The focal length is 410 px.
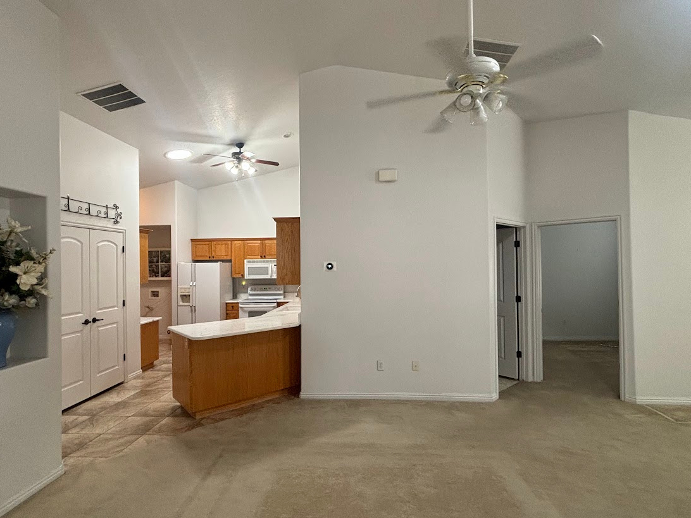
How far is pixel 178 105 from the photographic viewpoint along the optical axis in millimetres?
4490

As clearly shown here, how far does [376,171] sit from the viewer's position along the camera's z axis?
174 inches

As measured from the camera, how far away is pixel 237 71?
398 cm

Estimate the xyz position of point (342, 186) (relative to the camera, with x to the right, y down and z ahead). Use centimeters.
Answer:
(-3, -79, 445)

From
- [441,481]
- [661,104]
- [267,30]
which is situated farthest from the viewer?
[661,104]

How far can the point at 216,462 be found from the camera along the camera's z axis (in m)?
3.05

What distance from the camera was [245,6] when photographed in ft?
9.97

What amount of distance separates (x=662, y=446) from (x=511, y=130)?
3.37 m

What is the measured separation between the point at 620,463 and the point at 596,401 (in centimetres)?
156

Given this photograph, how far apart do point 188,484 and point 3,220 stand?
7.12 feet

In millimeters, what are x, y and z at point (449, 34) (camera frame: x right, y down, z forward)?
(885, -1913, 3516)

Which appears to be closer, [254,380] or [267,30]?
[267,30]

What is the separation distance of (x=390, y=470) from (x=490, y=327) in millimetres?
2028

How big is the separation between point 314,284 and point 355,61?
2372mm

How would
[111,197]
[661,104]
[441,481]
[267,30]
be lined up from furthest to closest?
1. [111,197]
2. [661,104]
3. [267,30]
4. [441,481]

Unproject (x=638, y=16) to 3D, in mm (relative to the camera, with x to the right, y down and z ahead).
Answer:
(2101, -1741, 2980)

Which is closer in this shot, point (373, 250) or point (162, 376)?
point (373, 250)

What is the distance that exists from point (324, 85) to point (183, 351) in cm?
315

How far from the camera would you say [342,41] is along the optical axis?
3.83 meters

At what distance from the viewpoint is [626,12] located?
297 cm

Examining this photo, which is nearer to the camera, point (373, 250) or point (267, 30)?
point (267, 30)

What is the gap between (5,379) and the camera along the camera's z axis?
2470 millimetres

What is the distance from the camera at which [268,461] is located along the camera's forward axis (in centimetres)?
305
